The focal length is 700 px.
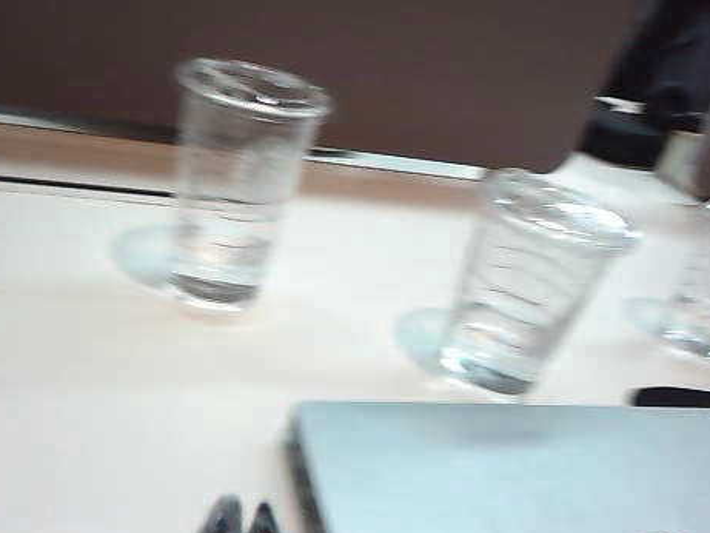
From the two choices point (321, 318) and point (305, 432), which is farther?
point (321, 318)

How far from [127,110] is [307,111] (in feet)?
1.135

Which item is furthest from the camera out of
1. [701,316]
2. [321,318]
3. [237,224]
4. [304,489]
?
[701,316]

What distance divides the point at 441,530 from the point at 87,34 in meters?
0.533

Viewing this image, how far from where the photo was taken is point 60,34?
61.8cm

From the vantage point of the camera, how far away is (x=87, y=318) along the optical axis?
1.371 feet

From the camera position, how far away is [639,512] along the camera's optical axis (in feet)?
1.201

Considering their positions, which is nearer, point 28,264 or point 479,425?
point 479,425

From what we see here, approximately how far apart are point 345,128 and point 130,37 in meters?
0.248

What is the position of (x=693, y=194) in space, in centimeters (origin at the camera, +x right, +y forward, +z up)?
(50.0, 106.8, 10.7)

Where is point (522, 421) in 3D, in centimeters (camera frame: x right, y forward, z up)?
(9.5, 40.8, -8.8)

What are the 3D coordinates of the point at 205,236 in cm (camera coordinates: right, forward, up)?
(-9.6, 44.4, 1.9)

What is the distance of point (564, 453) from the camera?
1.285ft

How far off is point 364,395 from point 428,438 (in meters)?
0.064

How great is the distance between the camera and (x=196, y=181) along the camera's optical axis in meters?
0.427

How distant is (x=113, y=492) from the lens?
31.0 cm

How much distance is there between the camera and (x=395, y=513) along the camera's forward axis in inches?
12.60

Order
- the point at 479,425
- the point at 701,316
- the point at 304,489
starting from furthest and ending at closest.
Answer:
the point at 701,316, the point at 479,425, the point at 304,489

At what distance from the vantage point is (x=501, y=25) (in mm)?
768

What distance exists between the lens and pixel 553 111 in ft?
2.811

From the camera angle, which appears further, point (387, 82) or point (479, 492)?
point (387, 82)

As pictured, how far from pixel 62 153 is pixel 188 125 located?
26.9 centimetres

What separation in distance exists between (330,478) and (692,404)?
309 mm
